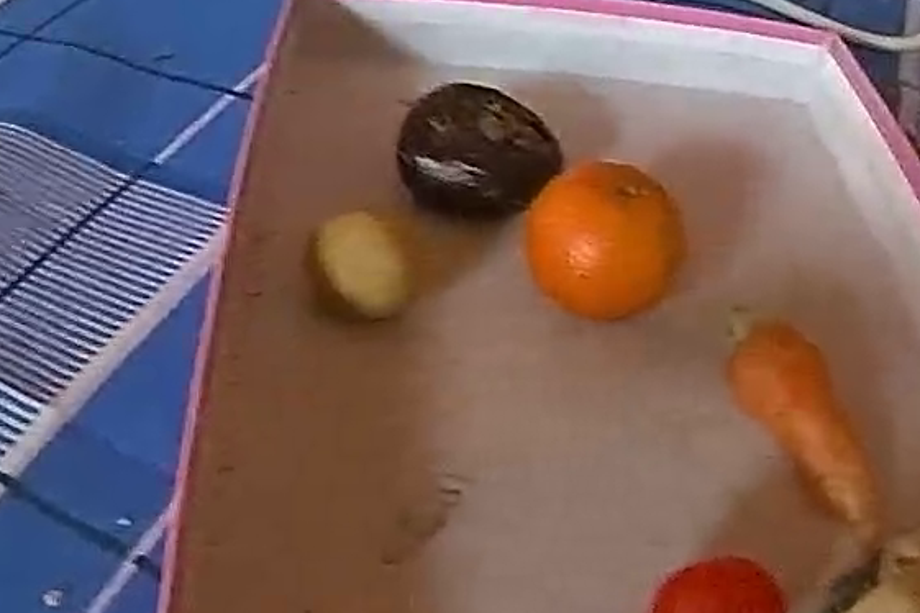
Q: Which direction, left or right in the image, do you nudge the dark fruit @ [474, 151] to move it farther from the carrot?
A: left
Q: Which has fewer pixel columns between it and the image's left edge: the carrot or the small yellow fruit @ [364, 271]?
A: the small yellow fruit
